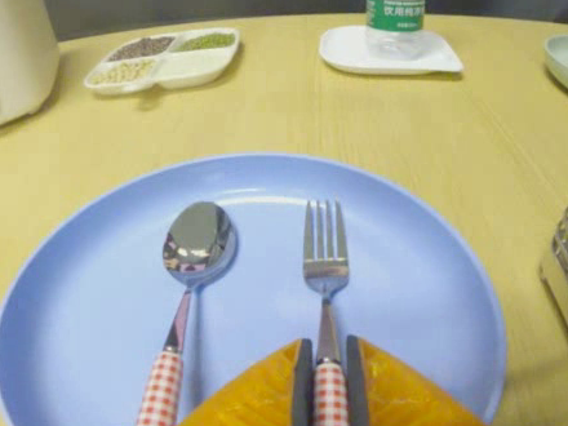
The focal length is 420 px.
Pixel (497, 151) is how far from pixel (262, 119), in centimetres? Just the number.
17.7
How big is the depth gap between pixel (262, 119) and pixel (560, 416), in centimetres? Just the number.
19.9
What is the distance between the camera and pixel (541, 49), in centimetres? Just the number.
43.8
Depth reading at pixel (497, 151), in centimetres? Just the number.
26.6
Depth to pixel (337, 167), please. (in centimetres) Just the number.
20.8
